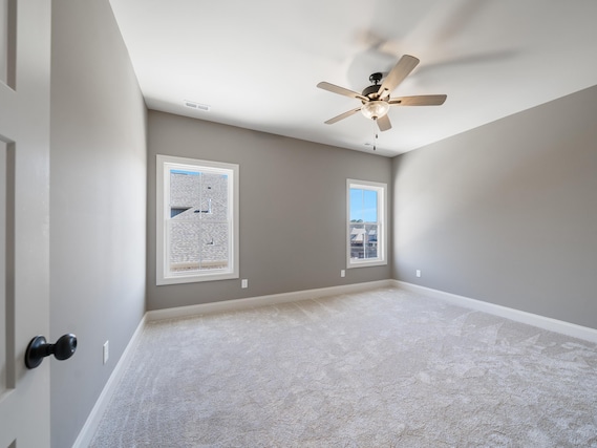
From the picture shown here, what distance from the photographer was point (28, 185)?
24.3 inches

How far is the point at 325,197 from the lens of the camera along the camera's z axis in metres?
4.49

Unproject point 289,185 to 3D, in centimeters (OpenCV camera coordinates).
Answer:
(-14, -65, 418)

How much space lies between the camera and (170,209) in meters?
3.49

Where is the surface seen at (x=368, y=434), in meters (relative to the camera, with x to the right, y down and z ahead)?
(0.43, 1.27, 1.47)

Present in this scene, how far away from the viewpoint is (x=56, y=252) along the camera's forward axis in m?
1.21

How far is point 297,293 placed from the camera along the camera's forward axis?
4.18m

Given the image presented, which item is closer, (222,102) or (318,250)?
(222,102)

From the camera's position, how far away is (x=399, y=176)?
4.98 metres

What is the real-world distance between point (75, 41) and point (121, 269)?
161 centimetres

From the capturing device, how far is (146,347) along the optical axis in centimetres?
258

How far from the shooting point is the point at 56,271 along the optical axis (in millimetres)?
1210

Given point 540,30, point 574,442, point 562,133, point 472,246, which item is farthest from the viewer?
point 472,246

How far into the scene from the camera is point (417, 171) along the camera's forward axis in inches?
181

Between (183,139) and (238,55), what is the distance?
1.64 m

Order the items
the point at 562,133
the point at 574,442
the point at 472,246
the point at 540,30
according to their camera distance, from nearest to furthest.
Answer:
the point at 574,442, the point at 540,30, the point at 562,133, the point at 472,246

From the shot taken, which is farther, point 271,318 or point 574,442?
point 271,318

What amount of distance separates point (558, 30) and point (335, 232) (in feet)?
11.4

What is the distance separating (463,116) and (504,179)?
1034mm

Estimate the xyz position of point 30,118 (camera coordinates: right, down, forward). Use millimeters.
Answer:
(-638, -254, 632)

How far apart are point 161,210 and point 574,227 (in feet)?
16.3

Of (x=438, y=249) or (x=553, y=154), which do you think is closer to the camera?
(x=553, y=154)

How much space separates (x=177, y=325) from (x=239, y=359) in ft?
3.97
